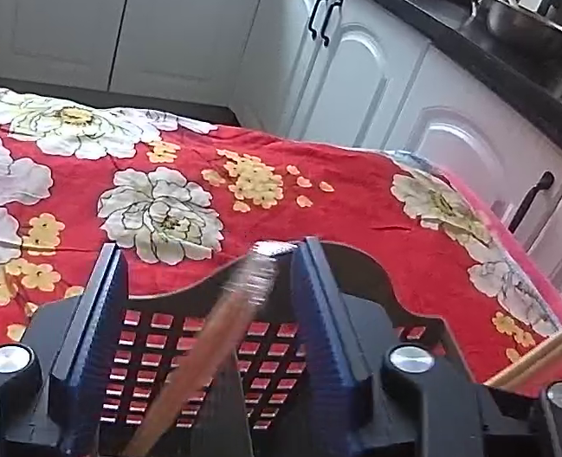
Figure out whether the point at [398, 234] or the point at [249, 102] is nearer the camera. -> the point at [398, 234]
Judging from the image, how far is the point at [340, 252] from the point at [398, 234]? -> 33.1 cm
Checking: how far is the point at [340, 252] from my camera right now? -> 22.6 cm
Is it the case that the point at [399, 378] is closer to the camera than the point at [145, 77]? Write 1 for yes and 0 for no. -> 1
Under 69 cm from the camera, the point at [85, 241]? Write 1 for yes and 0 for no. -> 1
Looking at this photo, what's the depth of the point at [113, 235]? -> 39.9 cm
